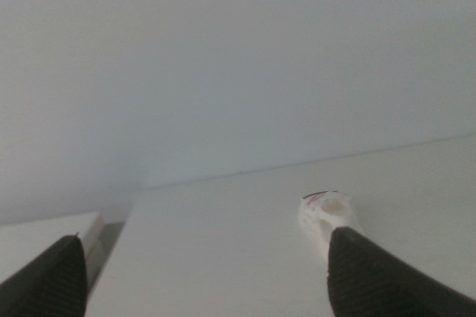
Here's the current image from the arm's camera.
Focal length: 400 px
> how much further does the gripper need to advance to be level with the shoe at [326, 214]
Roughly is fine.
The shoe at [326, 214]: 29 centimeters.
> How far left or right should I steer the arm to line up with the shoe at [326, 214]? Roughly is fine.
About 14 centimeters to the right, I think.
